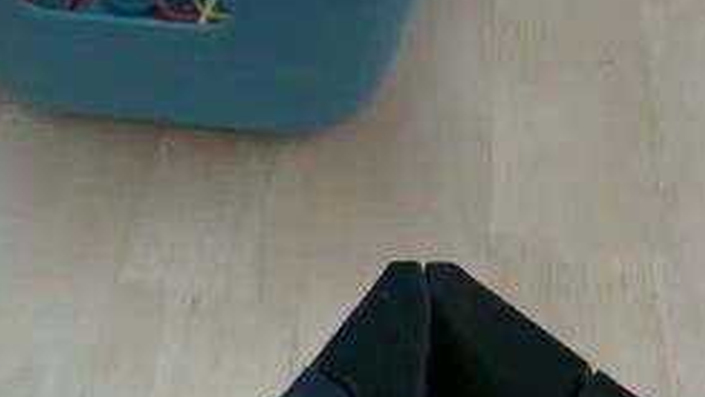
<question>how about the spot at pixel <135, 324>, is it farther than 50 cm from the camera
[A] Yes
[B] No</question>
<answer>B</answer>
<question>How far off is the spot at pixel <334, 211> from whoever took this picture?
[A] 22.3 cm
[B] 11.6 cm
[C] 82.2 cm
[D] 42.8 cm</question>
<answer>A</answer>
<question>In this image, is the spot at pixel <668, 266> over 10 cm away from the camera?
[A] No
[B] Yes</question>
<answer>B</answer>
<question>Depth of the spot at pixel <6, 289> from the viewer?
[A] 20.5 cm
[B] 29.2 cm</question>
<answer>A</answer>
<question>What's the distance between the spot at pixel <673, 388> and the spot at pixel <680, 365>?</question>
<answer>0.7 cm</answer>
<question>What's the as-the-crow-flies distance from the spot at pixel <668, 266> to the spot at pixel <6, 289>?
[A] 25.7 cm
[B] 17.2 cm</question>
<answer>B</answer>
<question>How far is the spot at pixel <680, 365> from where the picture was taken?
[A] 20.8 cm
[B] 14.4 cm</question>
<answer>A</answer>
